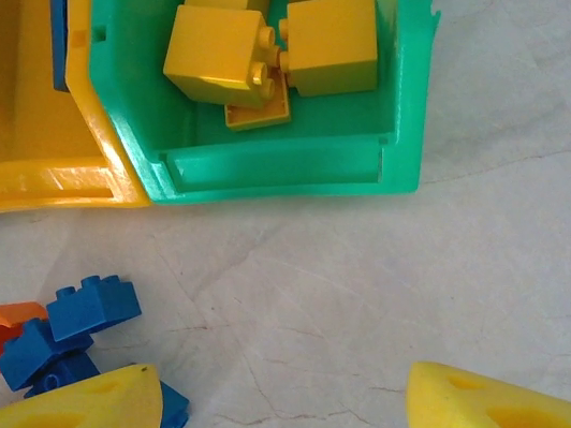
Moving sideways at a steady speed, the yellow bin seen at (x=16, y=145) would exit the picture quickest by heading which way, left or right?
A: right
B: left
B: left
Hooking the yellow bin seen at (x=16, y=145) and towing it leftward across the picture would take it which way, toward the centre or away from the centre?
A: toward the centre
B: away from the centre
B: away from the centre
